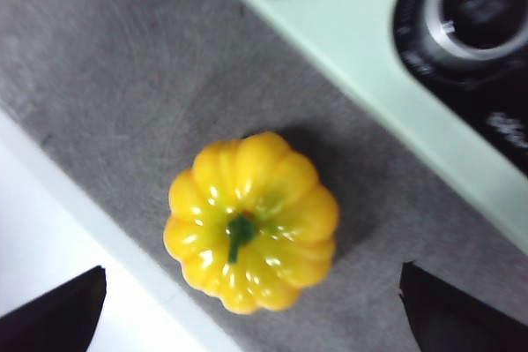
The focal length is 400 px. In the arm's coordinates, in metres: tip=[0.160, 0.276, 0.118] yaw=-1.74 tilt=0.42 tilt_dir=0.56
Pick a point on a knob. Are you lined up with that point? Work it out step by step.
Knob: pixel (473, 15)
Where the gripper would land: (286, 246)
Error right in the image ≈ 0.062 m
Error up in the image ≈ 0.082 m
Image right, in the arm's axes = (cos(yaw), sin(yaw)) = (cos(-1.74), sin(-1.74)) = (-0.168, -0.986)
Image up, in the arm's axes = (-sin(yaw), cos(yaw)) = (0.986, -0.168)
Move = error right · image right + error up · image up = 0.062 · (-0.168, -0.986) + 0.082 · (0.986, -0.168) = (0.070, -0.075) m
Target = tip + move = (0.160, 0.276) + (0.070, -0.075) = (0.230, 0.201) m
Distance to move = √(0.070² + (-0.075)²) = 0.103 m
Lined up (within 0.02 m)? 0.103 ≥ 0.02, so no
